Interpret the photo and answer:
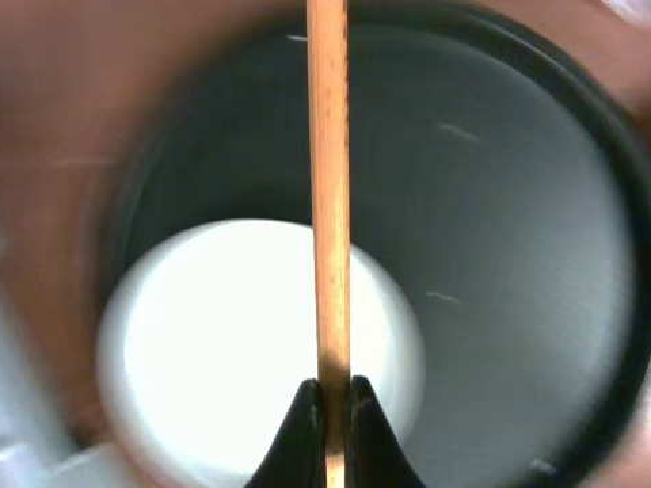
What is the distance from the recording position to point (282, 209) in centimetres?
28.9

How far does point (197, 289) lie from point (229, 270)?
0.085 ft

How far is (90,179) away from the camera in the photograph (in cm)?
30.2

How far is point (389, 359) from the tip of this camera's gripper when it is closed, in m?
0.20

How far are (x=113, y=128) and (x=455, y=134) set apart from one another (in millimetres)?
225

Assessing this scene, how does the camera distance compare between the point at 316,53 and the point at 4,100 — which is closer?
the point at 316,53

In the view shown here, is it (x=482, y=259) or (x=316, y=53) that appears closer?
(x=316, y=53)

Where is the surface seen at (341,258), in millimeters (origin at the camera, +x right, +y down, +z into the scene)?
(3, 3, 87)

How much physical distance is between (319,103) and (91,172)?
272 mm

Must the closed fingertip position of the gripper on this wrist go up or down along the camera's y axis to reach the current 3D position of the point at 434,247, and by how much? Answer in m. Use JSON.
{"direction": "up", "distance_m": 0.032}

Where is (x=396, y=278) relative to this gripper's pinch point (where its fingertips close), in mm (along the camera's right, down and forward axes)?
(44, -11, 192)

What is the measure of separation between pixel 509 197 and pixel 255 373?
203 mm

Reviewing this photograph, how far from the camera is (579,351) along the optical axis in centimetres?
28.1

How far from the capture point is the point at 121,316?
0.997ft

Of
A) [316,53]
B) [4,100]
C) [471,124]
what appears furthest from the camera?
[4,100]

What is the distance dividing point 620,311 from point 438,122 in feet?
0.55

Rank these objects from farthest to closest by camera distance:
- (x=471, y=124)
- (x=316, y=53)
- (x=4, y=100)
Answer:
1. (x=4, y=100)
2. (x=471, y=124)
3. (x=316, y=53)

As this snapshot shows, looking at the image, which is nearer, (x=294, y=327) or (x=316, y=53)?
(x=316, y=53)

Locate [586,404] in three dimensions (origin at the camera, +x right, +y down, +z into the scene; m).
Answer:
(0.172, 0.106, 0.283)

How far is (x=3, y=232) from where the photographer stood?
1.017ft

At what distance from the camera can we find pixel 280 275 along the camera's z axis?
291 mm

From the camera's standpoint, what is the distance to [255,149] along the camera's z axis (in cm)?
28.7

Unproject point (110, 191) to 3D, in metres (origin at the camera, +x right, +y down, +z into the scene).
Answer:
(-0.145, -0.035, 0.301)

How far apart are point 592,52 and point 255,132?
0.22m

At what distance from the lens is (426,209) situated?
281 mm

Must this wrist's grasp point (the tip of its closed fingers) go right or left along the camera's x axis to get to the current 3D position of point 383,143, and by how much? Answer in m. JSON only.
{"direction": "right", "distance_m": 0.035}

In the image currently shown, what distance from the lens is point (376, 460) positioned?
6.1 centimetres
